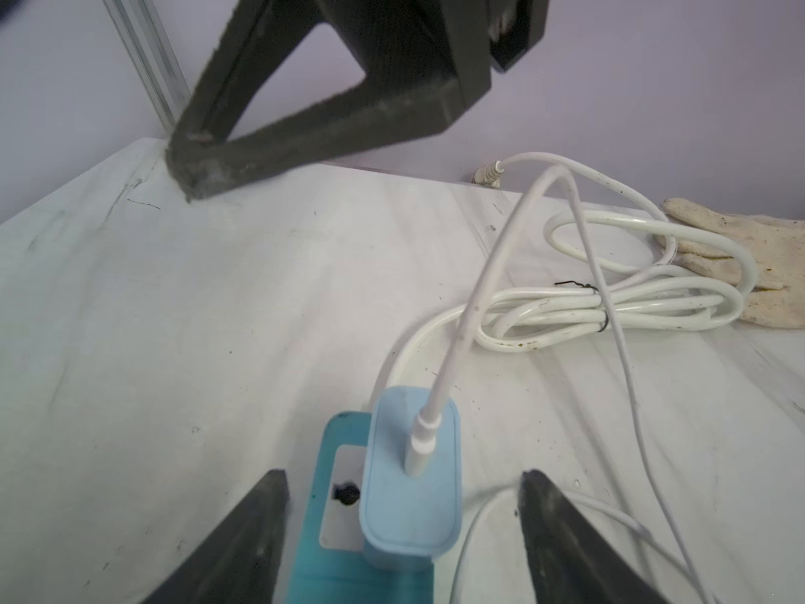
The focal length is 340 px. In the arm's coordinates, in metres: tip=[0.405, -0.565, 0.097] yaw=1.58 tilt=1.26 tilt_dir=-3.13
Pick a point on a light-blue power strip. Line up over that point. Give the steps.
Light-blue power strip: at (310, 570)
Going straight down, the gripper lands at: (411, 488)
Error right in the picture ≈ -0.037 m
Error up in the picture ≈ -0.010 m
Picture right, in the arm's axes = (cos(yaw), sin(yaw)) = (cos(1.58), sin(1.58)) = (-0.009, 1.000)
Picture up, in the arm's axes = (-sin(yaw), cos(yaw)) = (-1.000, -0.009)
Move = error right · picture right + error up · picture up = -0.037 · (-0.009, 1.000) + (-0.010) · (-1.000, -0.009) = (0.010, -0.037) m
Goal = tip + move = (0.405, -0.565) + (0.010, -0.037) = (0.415, -0.602) m
Distance to move = √(0.010² + (-0.037)²) = 0.038 m
Lined up to begin with (within 0.02 m)? 0.038 ≥ 0.02, so no
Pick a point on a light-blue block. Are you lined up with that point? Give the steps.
Light-blue block: at (407, 517)
Going straight down, the gripper lands at: (411, 488)
Error right in the picture ≈ -0.001 m
Error up in the picture ≈ -0.006 m
Picture right, in the arm's axes = (cos(yaw), sin(yaw)) = (cos(1.58), sin(1.58)) = (-0.009, 1.000)
Picture up, in the arm's axes = (-sin(yaw), cos(yaw)) = (-1.000, -0.009)
Move = error right · picture right + error up · picture up = -0.001 · (-0.009, 1.000) + (-0.006) · (-1.000, -0.009) = (0.006, -0.001) m
Goal = tip + move = (0.405, -0.565) + (0.006, -0.001) = (0.411, -0.566) m
Distance to move = √(0.006² + (-0.001)²) = 0.006 m
Lined up (within 0.02 m)? 0.006 < 0.02, so yes
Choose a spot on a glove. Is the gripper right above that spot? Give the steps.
Glove: at (795, 272)
Going straight down, the gripper lands at: (411, 488)
Error right in the picture ≈ 0.298 m
Error up in the picture ≈ 0.164 m
Picture right, in the arm's axes = (cos(yaw), sin(yaw)) = (cos(1.58), sin(1.58)) = (-0.009, 1.000)
Picture up, in the arm's axes = (-sin(yaw), cos(yaw)) = (-1.000, -0.009)
Move = error right · picture right + error up · picture up = 0.298 · (-0.009, 1.000) + 0.164 · (-1.000, -0.009) = (-0.167, 0.297) m
Goal = tip + move = (0.405, -0.565) + (-0.167, 0.297) = (0.238, -0.268) m
Distance to move = √((-0.167)² + 0.297²) = 0.341 m
Lined up (within 0.02 m)? 0.341 ≥ 0.02, so no
